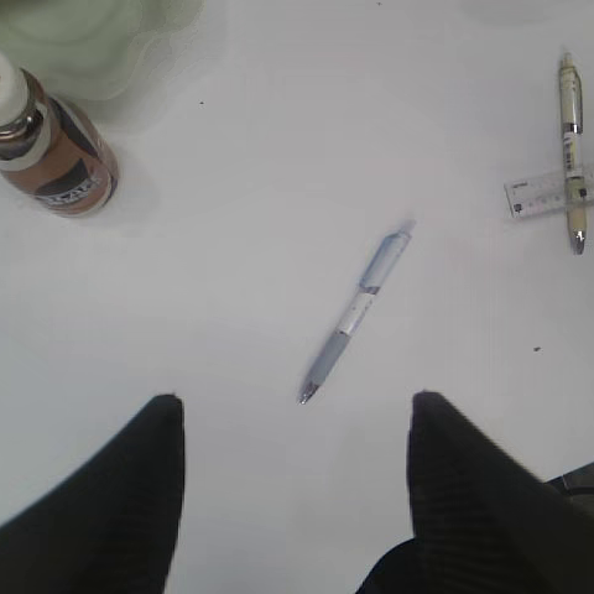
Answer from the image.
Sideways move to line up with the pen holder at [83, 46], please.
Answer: 14.5cm to the left, more or less.
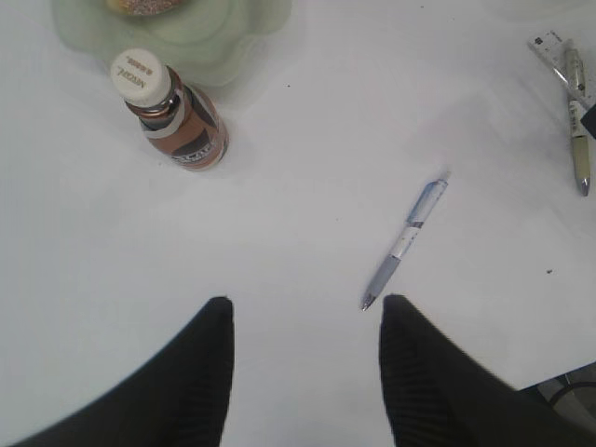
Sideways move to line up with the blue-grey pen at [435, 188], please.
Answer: 12.0cm to the right, more or less.
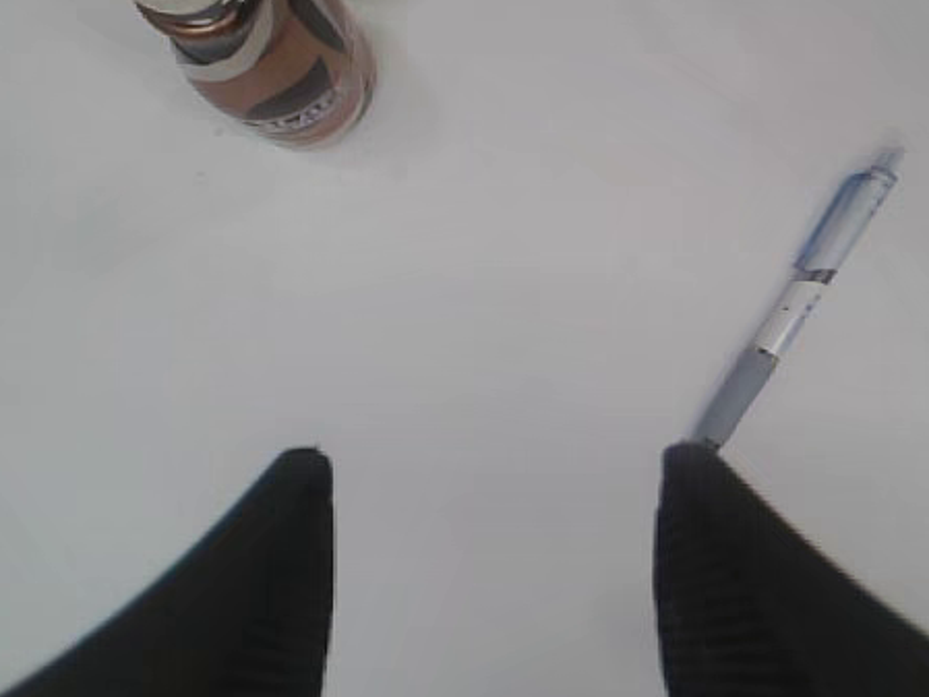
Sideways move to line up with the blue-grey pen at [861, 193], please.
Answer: 14.4cm to the right, more or less.
